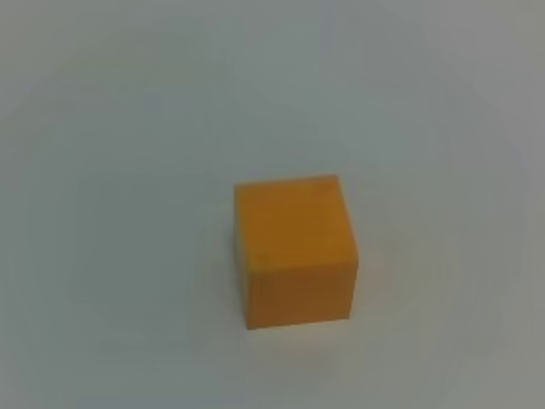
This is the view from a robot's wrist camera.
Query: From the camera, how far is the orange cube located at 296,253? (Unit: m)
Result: ~0.384 meters
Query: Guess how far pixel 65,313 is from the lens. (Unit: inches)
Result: ~16.2 inches
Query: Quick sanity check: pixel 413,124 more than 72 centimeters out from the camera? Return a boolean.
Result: False
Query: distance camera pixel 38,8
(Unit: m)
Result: ~0.516 meters
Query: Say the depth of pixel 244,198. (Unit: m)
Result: ~0.399 meters
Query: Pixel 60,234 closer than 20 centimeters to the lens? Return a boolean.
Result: False
